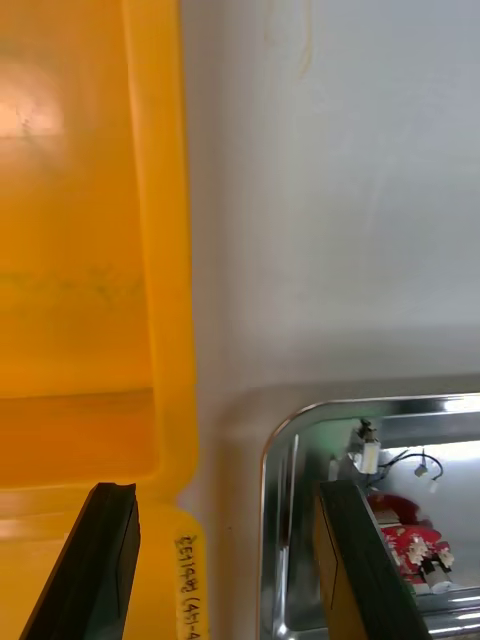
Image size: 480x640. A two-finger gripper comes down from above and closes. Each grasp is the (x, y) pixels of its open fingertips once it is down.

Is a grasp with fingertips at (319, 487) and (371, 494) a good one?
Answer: No

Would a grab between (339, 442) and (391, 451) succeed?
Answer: Yes

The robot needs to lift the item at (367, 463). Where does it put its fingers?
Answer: [[340, 450], [388, 449]]

